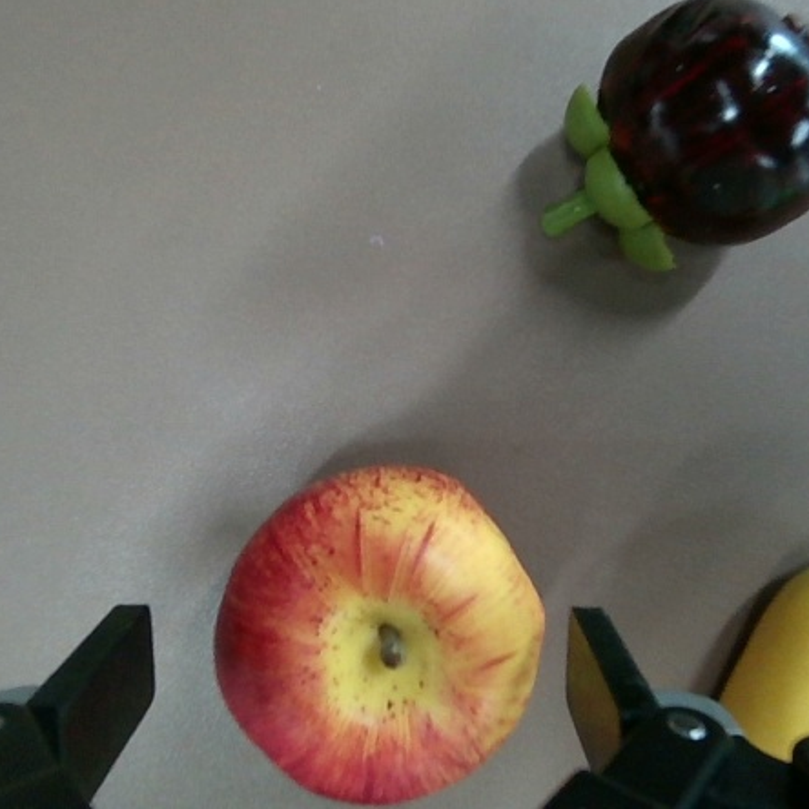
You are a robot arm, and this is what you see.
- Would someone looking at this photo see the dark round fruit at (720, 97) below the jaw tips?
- No.
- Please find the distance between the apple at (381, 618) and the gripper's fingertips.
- 23mm.
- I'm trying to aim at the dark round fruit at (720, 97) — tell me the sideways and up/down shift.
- Right 82mm; up 127mm.
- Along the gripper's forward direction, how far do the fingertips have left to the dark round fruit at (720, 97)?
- 7mm.
